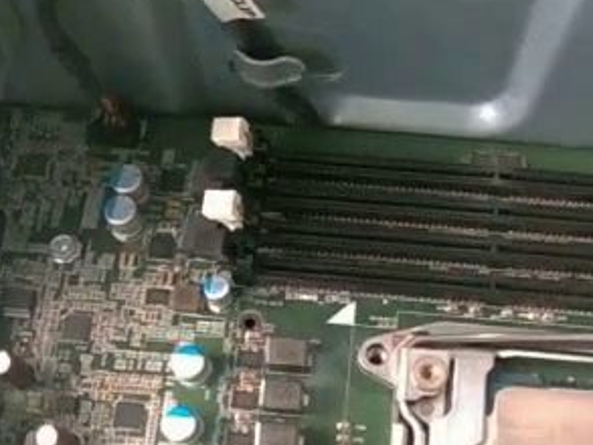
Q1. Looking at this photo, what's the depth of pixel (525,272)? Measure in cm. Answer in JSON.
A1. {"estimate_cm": 20.1}

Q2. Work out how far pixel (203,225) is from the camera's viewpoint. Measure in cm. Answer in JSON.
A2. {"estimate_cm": 19.7}

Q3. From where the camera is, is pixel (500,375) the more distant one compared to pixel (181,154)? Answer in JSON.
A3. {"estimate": false}

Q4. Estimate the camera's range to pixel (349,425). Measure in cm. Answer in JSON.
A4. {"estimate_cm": 18.7}

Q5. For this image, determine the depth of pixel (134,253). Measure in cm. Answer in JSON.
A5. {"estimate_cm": 20.9}

